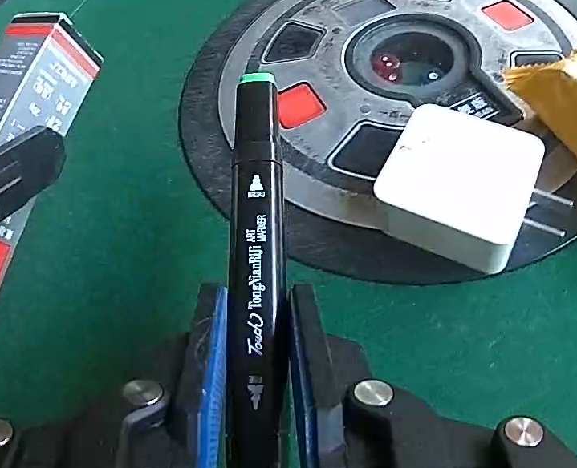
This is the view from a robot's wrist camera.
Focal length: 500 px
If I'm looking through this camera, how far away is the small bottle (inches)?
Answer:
No small bottle in view, so I can't say.
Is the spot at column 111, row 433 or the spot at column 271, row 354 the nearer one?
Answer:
The nearer one is the spot at column 111, row 433.
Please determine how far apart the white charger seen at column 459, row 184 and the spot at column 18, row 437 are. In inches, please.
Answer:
About 5.5 inches apart.
